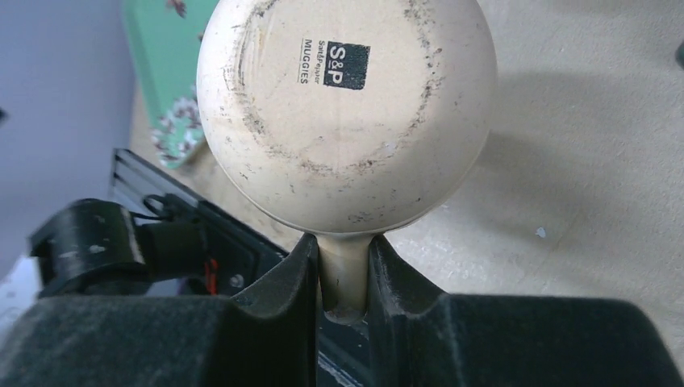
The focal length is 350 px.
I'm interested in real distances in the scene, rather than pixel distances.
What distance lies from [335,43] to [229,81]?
2.7 centimetres

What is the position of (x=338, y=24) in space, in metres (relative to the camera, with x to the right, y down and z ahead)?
(-0.002, -0.041, 0.083)

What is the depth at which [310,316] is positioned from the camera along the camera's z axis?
0.104 metres

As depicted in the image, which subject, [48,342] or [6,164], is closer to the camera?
[48,342]

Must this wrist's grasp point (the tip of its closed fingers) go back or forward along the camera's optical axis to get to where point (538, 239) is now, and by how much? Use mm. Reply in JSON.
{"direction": "forward", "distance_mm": 49}

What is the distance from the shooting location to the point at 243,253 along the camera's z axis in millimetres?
356

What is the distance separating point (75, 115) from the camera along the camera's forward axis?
0.508 metres

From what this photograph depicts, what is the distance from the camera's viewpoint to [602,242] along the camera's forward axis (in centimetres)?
18.0

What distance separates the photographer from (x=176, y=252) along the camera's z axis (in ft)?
1.161

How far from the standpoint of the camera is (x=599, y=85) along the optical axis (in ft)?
0.587

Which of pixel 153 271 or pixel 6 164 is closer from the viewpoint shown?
pixel 153 271

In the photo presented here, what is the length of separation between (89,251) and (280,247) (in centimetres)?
15.6

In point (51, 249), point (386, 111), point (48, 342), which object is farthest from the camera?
point (51, 249)

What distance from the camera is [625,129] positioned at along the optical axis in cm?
17.3

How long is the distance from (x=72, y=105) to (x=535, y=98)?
59.7cm

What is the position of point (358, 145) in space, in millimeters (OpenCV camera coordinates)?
(2, -13, 86)

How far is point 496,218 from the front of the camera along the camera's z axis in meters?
0.213

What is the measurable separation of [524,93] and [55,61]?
583 millimetres

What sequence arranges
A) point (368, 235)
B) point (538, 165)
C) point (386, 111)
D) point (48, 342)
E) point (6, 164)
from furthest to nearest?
1. point (6, 164)
2. point (538, 165)
3. point (368, 235)
4. point (386, 111)
5. point (48, 342)

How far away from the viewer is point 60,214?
0.989ft

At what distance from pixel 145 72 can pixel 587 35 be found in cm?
51.8

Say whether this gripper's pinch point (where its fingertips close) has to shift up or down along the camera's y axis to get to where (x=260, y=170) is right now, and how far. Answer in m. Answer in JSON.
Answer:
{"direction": "up", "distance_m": 0.023}

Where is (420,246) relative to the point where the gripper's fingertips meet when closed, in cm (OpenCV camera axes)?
(5.2, 1.8, 9.5)

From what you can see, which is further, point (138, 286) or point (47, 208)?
point (47, 208)

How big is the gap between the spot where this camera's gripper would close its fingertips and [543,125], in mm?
133

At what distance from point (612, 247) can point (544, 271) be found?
0.116 ft

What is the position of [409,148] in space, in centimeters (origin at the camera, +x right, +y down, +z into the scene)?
(1.5, -1.2, 8.6)
